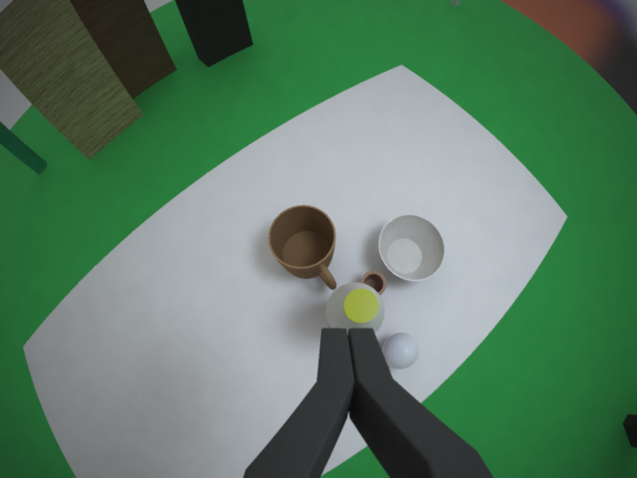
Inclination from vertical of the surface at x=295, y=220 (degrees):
3 degrees
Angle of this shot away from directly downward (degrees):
20 degrees
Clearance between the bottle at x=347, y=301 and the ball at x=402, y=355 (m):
0.032 m
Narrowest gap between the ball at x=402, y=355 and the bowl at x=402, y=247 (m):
0.075 m
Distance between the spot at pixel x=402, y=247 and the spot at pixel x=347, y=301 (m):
0.240 m
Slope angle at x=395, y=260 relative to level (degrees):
0 degrees
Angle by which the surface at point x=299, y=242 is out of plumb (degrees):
90 degrees
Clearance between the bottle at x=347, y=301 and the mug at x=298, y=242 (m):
0.012 m
